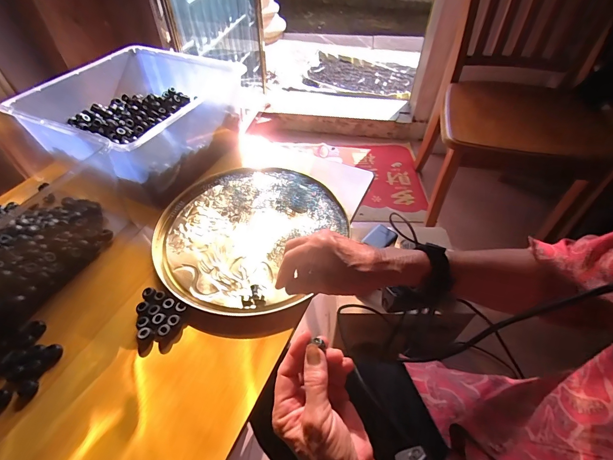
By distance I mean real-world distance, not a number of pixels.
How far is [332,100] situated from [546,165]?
4.063 feet

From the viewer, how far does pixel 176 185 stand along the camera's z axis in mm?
575

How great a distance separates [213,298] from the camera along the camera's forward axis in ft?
1.425

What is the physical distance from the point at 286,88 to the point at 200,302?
1.849 metres

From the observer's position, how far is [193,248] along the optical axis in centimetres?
49.1

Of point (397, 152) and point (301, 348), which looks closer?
point (301, 348)

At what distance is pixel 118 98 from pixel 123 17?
7.78 inches

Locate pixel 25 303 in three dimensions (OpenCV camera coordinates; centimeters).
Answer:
(-35.8, 9.3, 40.7)

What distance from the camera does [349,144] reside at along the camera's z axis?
5.077ft

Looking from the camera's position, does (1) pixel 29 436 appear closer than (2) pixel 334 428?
No

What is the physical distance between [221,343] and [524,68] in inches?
46.93

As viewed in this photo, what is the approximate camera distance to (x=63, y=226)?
19.50 inches

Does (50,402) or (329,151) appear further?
(329,151)

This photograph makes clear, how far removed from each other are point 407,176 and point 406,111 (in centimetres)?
39.4

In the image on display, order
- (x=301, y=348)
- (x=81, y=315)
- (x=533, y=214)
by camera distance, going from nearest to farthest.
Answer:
(x=301, y=348), (x=81, y=315), (x=533, y=214)

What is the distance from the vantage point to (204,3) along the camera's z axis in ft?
3.130

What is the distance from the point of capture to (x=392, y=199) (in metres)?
1.307

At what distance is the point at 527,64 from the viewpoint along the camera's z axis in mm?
1025

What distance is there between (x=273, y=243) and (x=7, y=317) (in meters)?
0.348

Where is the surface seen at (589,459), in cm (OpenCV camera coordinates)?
(21.9, 17.8, 26.2)

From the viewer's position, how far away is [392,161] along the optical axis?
4.819 feet

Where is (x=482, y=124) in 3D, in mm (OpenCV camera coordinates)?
(542, -326, 1022)

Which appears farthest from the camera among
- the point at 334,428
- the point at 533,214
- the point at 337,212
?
the point at 533,214
